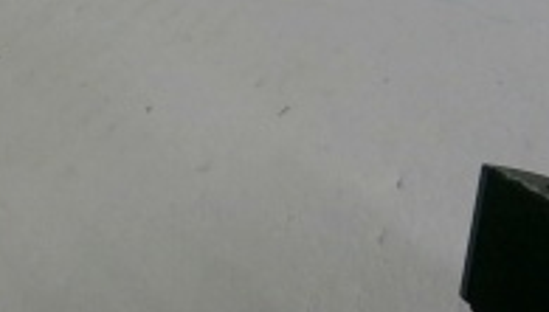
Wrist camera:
Estimate the distance from the camera to the spot at pixel (502, 200).
(A) 13.1 in
(B) 3.9 in
(C) 23.8 in
(D) 7.2 in
-> B
Estimate the distance from the camera to the spot at pixel (313, 260).
(A) 6.6 in
(B) 3.1 in
(C) 1.5 in
-> A
Estimate the distance from the camera to the spot at pixel (130, 71).
(A) 4.9 in
(B) 1.7 in
(C) 8.4 in
(D) 2.9 in
-> C
Estimate the distance from the camera to the spot at pixel (49, 66).
(A) 5.2 in
(B) 8.4 in
-> B
Estimate the distance from the camera to the spot at pixel (111, 172).
(A) 12.1 in
(B) 33.3 in
(C) 7.3 in
(D) 20.1 in
-> C
